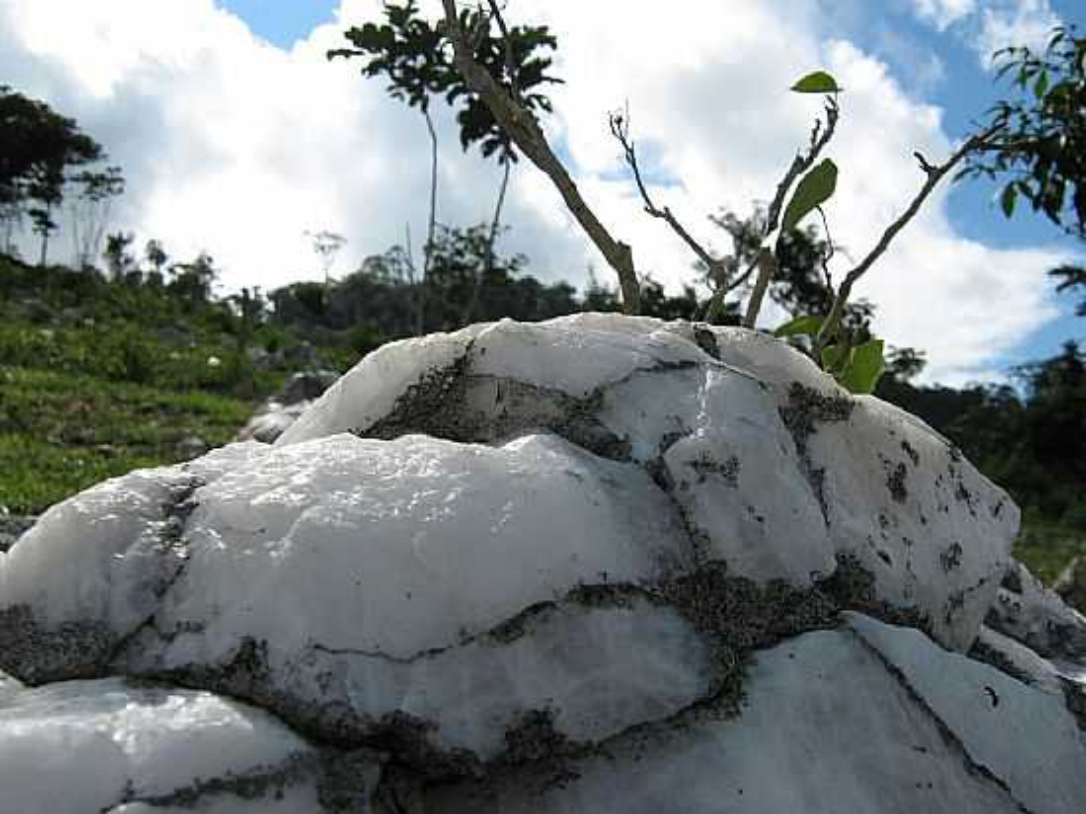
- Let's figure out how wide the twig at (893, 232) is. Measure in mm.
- 10 mm
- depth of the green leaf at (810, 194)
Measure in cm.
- 146.2 cm
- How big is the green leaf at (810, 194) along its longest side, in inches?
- 2.7 in
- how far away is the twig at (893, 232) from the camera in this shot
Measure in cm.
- 156.3 cm
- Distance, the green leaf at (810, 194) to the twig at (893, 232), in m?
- 0.136 m
